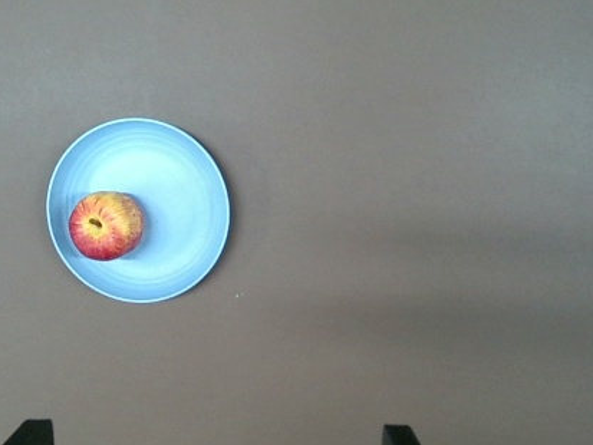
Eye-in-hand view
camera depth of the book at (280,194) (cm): not in frame
the blue plate at (178,183) depth (cm): 60
camera range to the spot at pixel (19,257) (cm): 61
